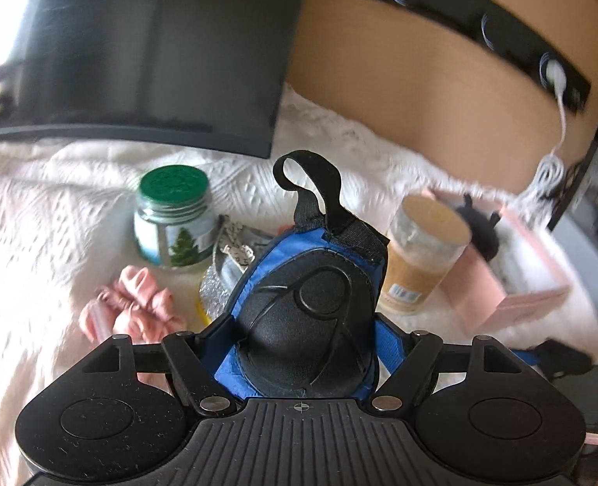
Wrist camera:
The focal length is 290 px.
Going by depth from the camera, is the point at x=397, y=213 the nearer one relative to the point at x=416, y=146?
yes
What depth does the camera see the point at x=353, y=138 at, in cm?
36.9 centimetres
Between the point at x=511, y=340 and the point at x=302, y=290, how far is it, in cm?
31.2 centimetres
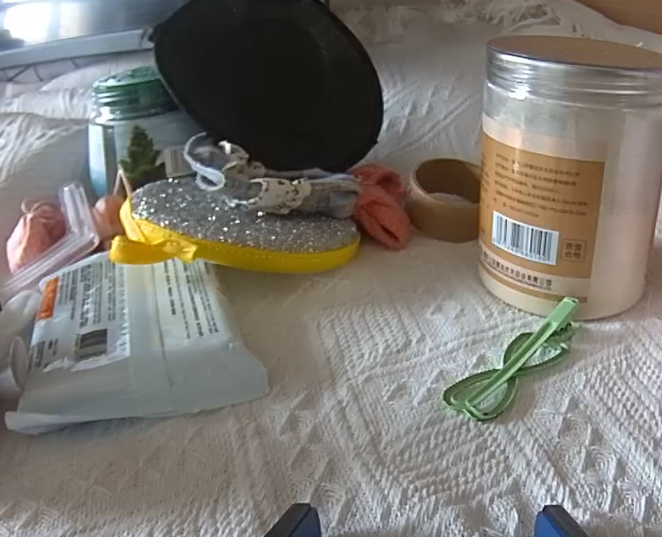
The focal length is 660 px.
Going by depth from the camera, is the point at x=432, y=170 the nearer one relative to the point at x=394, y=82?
yes
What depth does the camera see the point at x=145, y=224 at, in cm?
26.3 centimetres
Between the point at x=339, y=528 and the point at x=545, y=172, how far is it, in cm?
13.9 centimetres
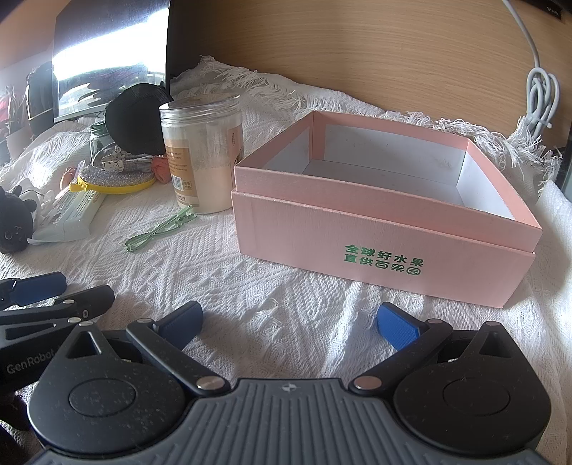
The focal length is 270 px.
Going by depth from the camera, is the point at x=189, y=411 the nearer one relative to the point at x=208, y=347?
yes
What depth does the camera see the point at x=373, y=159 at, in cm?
29.5 centimetres
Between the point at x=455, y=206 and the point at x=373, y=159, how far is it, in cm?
19.9 centimetres
